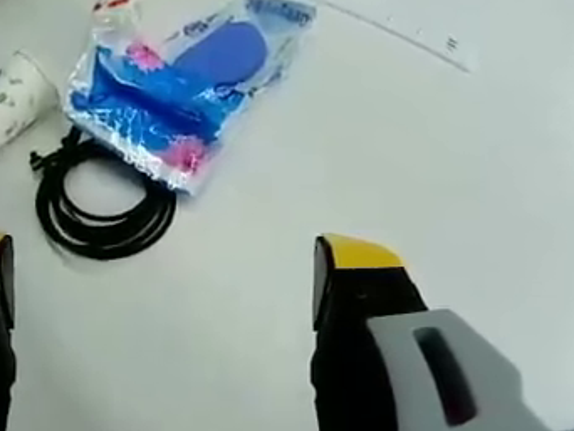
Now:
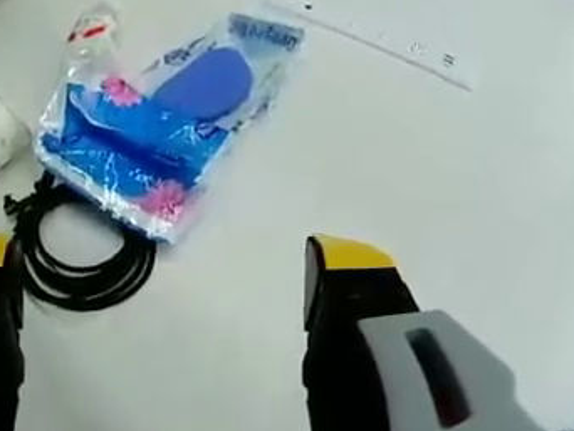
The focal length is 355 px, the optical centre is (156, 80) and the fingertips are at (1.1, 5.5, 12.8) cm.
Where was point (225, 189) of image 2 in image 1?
[241, 147]
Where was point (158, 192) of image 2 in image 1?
[180, 146]
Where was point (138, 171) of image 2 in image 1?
[161, 128]
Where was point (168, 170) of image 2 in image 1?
[190, 125]
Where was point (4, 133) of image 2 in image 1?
[32, 92]
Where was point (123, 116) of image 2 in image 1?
[147, 78]
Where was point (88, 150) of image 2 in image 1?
[114, 108]
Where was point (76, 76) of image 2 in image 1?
[102, 40]
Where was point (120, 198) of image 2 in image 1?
[144, 151]
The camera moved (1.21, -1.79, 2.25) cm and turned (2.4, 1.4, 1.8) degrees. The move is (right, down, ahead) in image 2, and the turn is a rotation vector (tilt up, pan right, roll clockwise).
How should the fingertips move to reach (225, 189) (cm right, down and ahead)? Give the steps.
Match in image 1: (241, 147)
Lens distortion: too large to triangulate
Depth by eye ≈ 25.9 cm
Right of the camera ≈ 5.3 cm
Down from the camera ≈ 8.4 cm
Offset = (right, down, depth) - fingertips = (5.3, 8.4, 25.9) - (1.1, 5.5, 12.8) = (4.2, 2.9, 13.1) cm
Is that point where the fingertips would close? no
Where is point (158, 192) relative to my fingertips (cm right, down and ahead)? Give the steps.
Match in image 1: (180, 146)
Lens distortion: too large to triangulate
Depth by eye ≈ 24.0 cm
Right of the camera ≈ 0.2 cm
Down from the camera ≈ 7.8 cm
Offset = (right, down, depth) - fingertips = (0.2, 7.8, 24.0) - (1.1, 5.5, 12.8) = (-0.9, 2.3, 11.2) cm
Is that point where the fingertips would close? no
